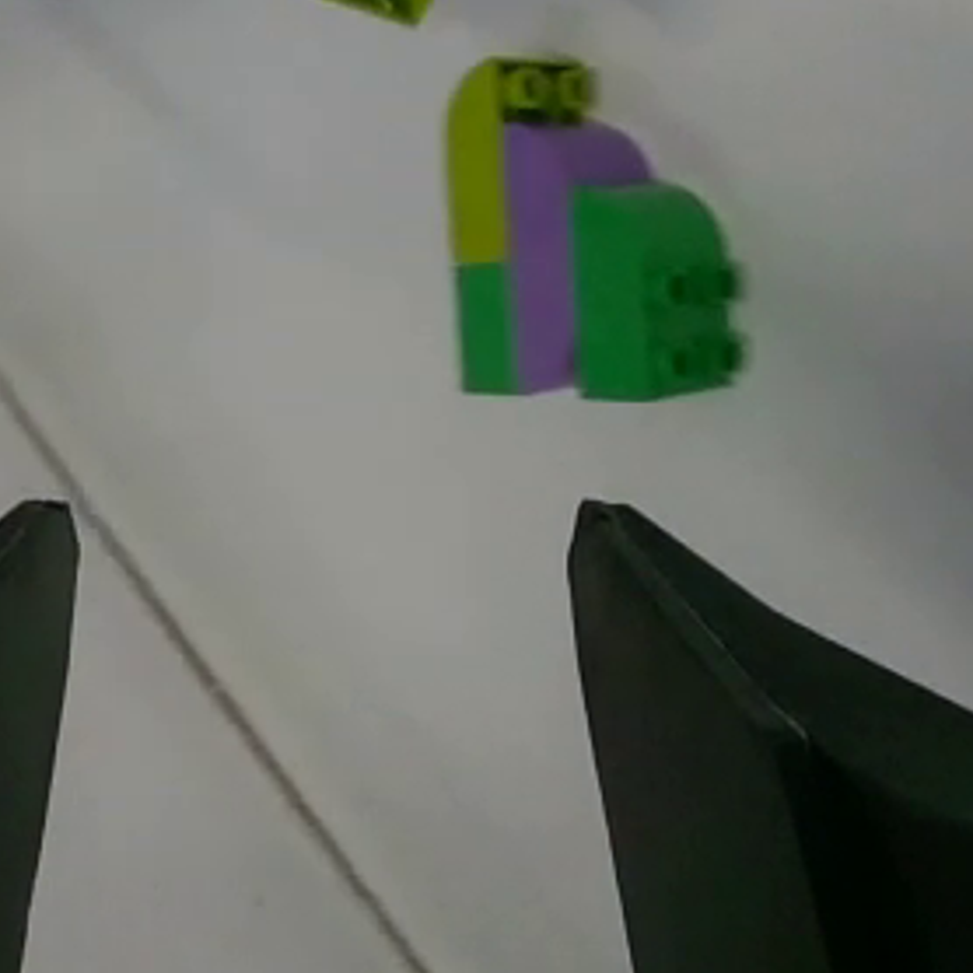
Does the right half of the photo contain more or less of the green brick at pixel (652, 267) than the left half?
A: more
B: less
A: more
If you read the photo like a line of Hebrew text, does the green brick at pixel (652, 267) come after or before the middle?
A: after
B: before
B: before
